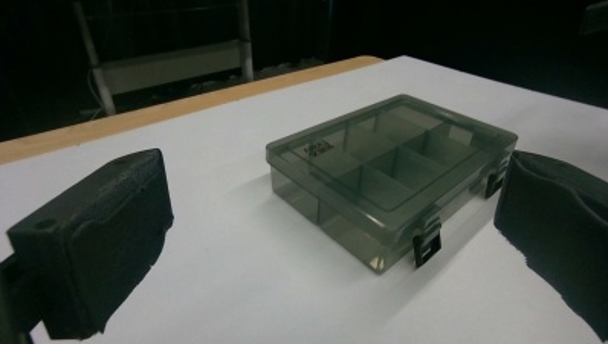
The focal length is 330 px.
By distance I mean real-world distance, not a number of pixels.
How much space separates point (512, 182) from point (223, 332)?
17.4cm

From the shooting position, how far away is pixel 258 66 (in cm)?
232.7

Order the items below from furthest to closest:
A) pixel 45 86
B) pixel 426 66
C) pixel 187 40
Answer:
pixel 187 40, pixel 45 86, pixel 426 66

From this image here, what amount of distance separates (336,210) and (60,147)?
0.35m

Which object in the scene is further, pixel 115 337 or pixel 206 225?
pixel 206 225

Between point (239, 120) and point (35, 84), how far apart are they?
1701mm

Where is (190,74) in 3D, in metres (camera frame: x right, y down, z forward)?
(-0.602, -0.518, 1.767)

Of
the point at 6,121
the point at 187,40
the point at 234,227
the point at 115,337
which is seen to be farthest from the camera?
the point at 187,40

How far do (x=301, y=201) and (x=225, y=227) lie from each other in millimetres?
64

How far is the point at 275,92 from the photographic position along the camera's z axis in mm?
504

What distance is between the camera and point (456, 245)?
25.2 cm

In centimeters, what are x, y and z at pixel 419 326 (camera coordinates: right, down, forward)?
(6.9, 9.3, 19.6)

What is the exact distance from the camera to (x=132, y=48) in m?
1.74

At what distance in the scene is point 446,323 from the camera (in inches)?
7.81

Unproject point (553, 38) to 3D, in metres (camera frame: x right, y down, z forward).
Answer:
(0.563, -0.300, 0.733)

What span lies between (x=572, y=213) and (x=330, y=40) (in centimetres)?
212.6

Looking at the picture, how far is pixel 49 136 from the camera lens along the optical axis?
41.3cm

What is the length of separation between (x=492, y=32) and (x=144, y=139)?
34.66 inches

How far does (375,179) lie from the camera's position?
248 millimetres

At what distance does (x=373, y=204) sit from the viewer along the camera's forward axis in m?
0.22

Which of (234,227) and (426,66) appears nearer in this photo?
(234,227)

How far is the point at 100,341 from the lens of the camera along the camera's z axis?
7.29 inches

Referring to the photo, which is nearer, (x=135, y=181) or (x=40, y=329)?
(x=135, y=181)
